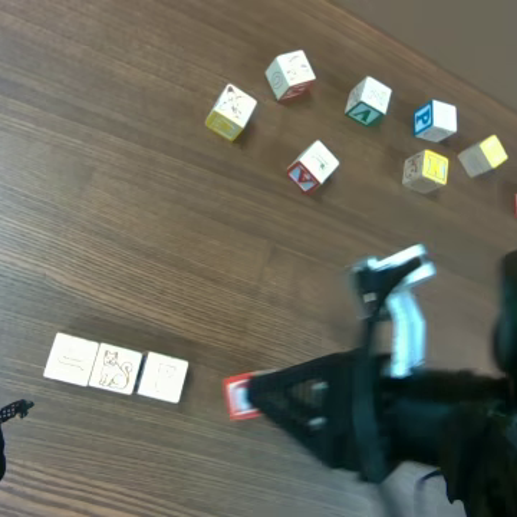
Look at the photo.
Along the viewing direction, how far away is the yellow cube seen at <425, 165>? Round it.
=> ~18 inches.
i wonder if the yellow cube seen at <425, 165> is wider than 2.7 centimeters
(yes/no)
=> Yes.
